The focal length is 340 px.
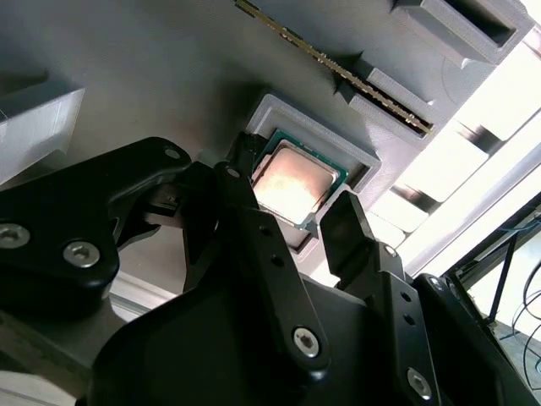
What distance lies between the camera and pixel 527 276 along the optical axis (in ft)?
3.728

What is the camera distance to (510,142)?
15.6cm

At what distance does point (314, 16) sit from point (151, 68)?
0.068 m

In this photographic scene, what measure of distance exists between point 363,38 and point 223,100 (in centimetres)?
6.1

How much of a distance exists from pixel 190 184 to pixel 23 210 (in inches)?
1.86

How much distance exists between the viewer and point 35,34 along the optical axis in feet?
0.431

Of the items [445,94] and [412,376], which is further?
[445,94]

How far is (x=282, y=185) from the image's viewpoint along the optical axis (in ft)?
0.483

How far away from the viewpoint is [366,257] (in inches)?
4.75

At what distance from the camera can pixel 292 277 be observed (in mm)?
80

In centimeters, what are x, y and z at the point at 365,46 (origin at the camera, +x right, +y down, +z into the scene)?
(3.8, -6.0, 13.0)

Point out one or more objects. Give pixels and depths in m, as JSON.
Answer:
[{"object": "cpu", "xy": [294, 179], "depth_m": 0.146}, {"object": "long memory stick", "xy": [340, 70], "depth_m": 0.114}]

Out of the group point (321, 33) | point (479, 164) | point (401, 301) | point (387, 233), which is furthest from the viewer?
point (387, 233)

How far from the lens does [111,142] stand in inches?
6.07

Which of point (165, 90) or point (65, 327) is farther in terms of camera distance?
point (165, 90)

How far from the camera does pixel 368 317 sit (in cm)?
8.9

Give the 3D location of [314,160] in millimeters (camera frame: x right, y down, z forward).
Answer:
(19, -17, 141)

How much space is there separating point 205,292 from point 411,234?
144 mm
